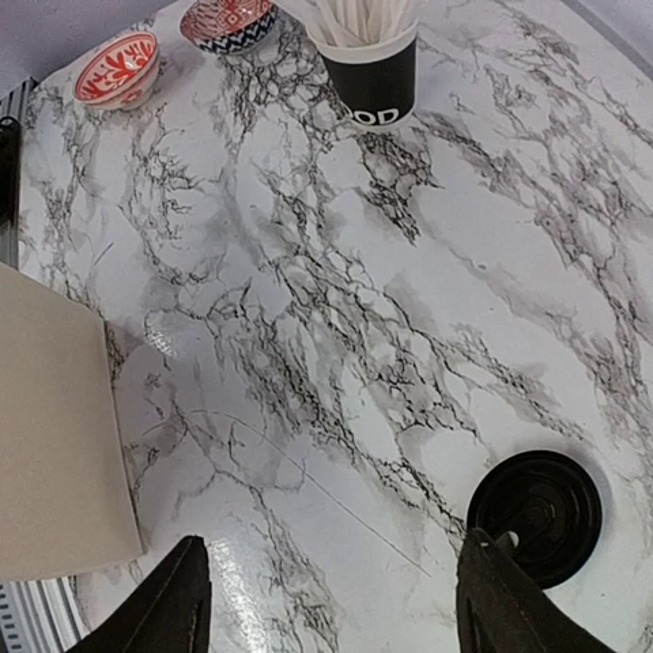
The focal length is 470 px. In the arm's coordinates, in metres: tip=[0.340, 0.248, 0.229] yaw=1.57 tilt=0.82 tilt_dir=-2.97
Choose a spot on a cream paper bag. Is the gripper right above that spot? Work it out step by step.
Cream paper bag: at (18, 490)
Where the gripper would land: (392, 512)
Offset right in the picture: about -0.212 m
Offset up in the picture: about 0.003 m
Picture right, in the arm's axes = (cos(yaw), sin(yaw)) = (cos(1.57), sin(1.57)) = (0.001, 1.000)
Picture up, in the arm's axes = (-sin(yaw), cos(yaw)) = (-1.000, 0.001)
Move = offset right * picture right + offset up * picture up = -0.212 * (0.001, 1.000) + 0.003 * (-1.000, 0.001) = (-0.003, -0.212) m
New position = tip + move = (0.340, 0.248) + (-0.003, -0.212) = (0.337, 0.036) m
Length of the move = sqrt((-0.003)^2 + (-0.212)^2) = 0.212 m
Lined up (within 0.02 m)? 0.212 >= 0.02, so no
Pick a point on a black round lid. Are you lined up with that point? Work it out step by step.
Black round lid: at (538, 495)
Where the gripper would land: (392, 512)
Offset right in the picture: about 0.098 m
Offset up in the picture: about 0.004 m
Picture right, in the arm's axes = (cos(yaw), sin(yaw)) = (cos(1.57), sin(1.57)) = (0.001, 1.000)
Picture up, in the arm's axes = (-sin(yaw), cos(yaw)) = (-1.000, 0.001)
Move = offset right * picture right + offset up * picture up = 0.098 * (0.001, 1.000) + 0.004 * (-1.000, 0.001) = (-0.004, 0.098) m
New position = tip + move = (0.340, 0.248) + (-0.004, 0.098) = (0.336, 0.346) m
Length of the move = sqrt((-0.004)^2 + 0.098^2) = 0.098 m
Lined up (within 0.02 m)? 0.098 >= 0.02, so no
